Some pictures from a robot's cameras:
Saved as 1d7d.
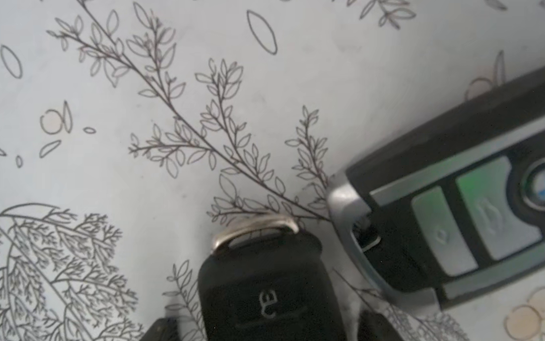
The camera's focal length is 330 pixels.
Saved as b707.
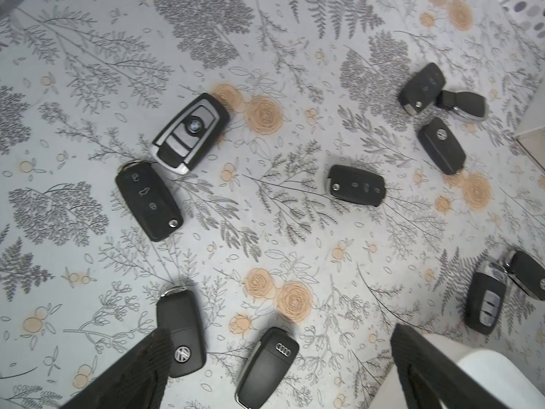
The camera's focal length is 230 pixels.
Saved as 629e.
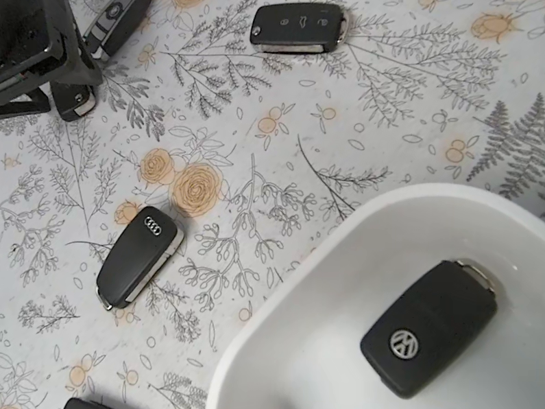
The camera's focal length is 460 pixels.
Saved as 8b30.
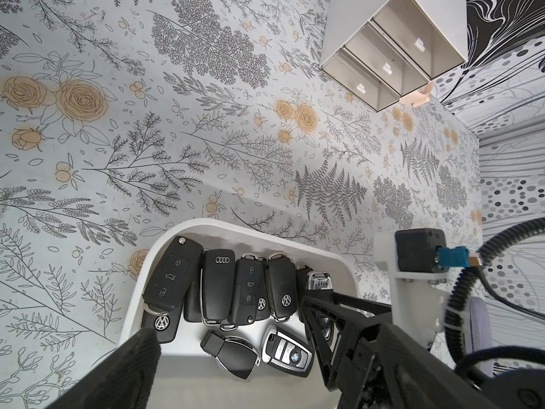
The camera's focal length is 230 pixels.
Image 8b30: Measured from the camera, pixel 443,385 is 6 cm away.
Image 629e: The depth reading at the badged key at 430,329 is 23 cm.
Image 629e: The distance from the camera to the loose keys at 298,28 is 32 cm.
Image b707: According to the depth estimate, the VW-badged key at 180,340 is 20 cm from the camera.
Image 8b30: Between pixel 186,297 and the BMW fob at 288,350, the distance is 14 cm.
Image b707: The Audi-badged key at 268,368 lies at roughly 20 cm from the camera.
